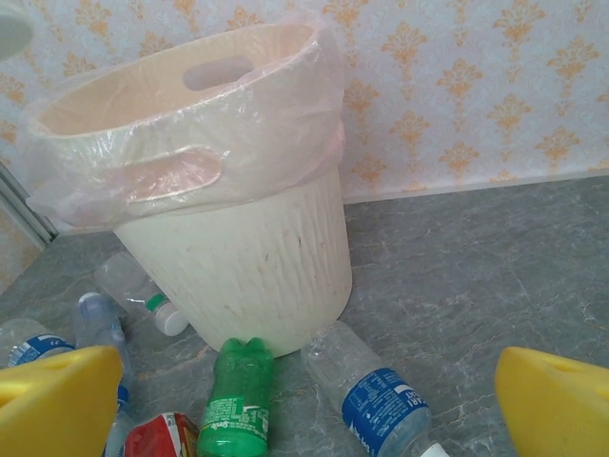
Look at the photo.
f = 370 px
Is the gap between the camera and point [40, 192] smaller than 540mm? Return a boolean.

True

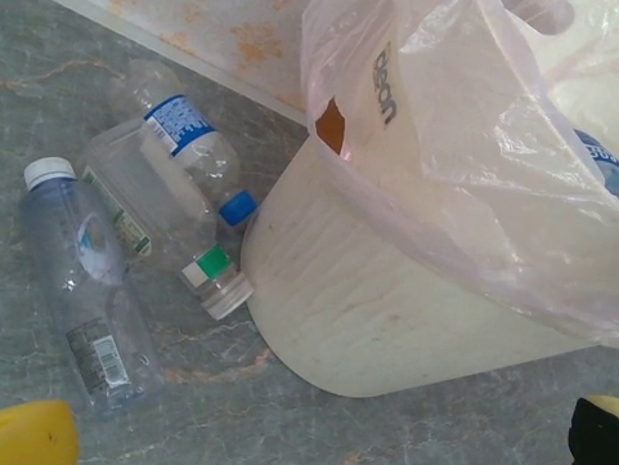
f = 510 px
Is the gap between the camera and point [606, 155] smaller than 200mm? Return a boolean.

False

